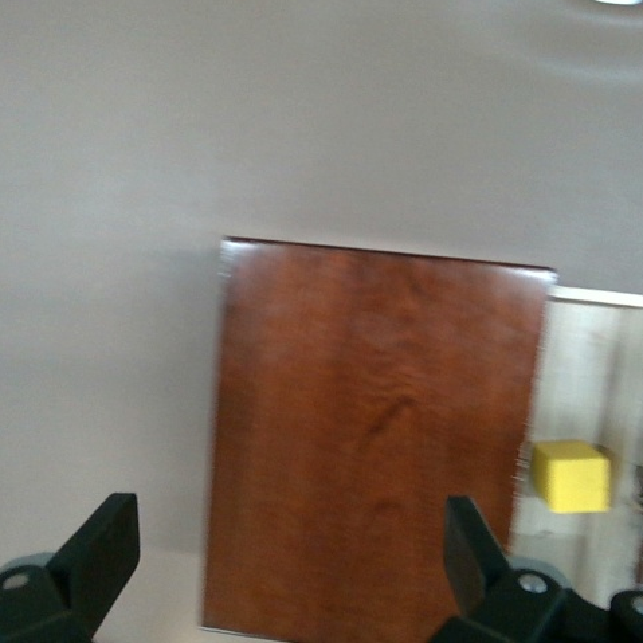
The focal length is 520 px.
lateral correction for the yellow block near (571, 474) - right
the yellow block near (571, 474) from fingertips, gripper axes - right 23.2 cm; down 9.6 cm; forward 29.2 cm
